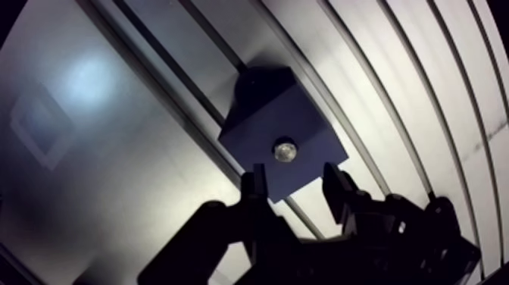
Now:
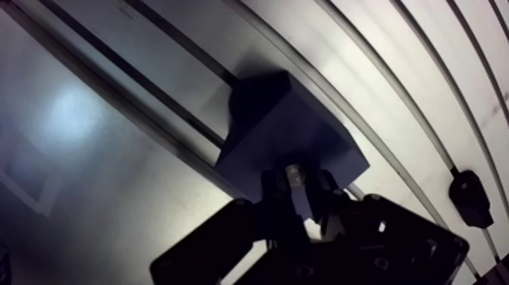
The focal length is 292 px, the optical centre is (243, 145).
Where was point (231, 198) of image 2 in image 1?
[227, 179]
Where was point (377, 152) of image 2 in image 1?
[361, 160]
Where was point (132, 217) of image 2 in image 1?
[132, 183]
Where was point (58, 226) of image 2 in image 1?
[60, 180]
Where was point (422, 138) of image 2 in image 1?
[405, 158]
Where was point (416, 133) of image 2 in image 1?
[401, 152]
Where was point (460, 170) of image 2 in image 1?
[436, 196]
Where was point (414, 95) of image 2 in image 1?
[404, 118]
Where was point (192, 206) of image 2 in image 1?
[190, 181]
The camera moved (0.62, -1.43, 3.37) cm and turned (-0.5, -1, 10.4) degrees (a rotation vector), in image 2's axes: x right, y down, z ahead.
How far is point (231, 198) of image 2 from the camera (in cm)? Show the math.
Same point in image 1: (227, 179)
Lens distortion: small
Without the rotation = (227, 179) rotated by (0.5, 1, -10.4) degrees = (238, 178)
Disparity in y = 178 - 198 = -20 px
Pixels from centre = 178 - 145 = 33 px
Depth = (focal length * move down - pixels from centre * move ahead) / disparity = (292 * (-1.43) - 33 * 3.37) / (-20) = (-417.56 - 111.21) / (-20) = -528.77 / (-20) = 26.4 cm
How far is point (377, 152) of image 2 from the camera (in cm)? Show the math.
Same point in image 1: (361, 160)
Lens distortion: too large to triangulate
Estimated depth ≈ 26.1 cm
